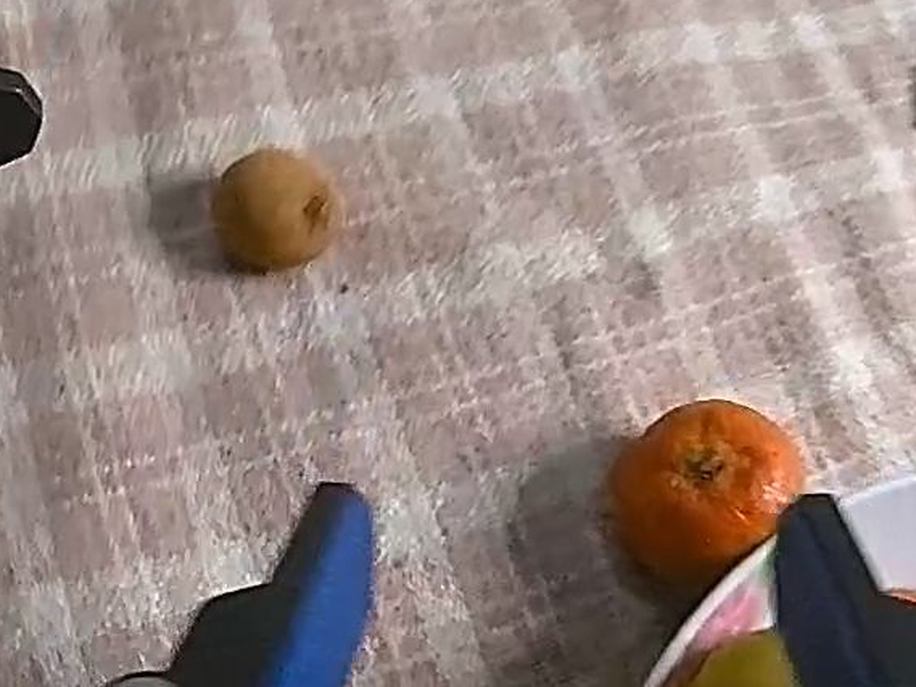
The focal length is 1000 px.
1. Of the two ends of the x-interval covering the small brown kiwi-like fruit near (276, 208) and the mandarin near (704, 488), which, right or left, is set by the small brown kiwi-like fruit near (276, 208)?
Left
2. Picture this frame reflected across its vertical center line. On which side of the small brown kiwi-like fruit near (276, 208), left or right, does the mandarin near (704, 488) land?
Left
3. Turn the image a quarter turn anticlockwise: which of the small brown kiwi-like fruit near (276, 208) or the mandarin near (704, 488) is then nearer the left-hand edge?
The small brown kiwi-like fruit
